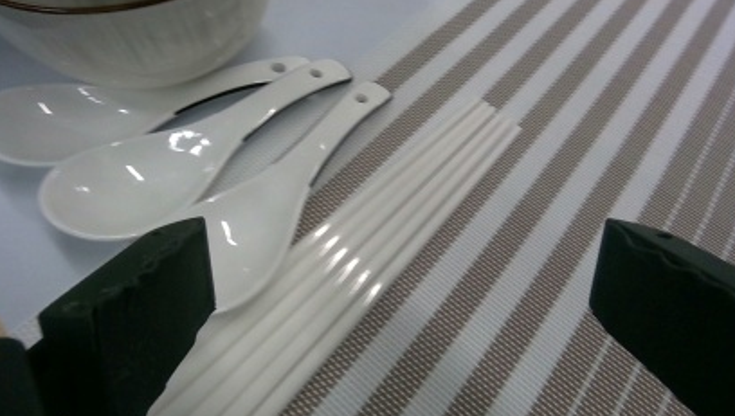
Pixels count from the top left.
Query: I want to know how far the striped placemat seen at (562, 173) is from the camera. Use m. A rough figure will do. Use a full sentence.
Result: Seen from the camera, the striped placemat seen at (562, 173) lies at a depth of 0.18m.
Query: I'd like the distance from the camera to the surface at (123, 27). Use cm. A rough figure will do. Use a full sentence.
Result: In this image, the depth of the surface at (123, 27) is roughly 12cm.
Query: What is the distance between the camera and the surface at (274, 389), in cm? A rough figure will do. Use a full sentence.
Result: The distance from the camera to the surface at (274, 389) is 13cm.
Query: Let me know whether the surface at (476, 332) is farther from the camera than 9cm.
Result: yes
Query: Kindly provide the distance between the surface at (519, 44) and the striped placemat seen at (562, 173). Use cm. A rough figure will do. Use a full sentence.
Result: The real-world distance between the surface at (519, 44) and the striped placemat seen at (562, 173) is approximately 8cm.
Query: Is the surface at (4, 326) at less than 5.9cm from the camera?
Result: no
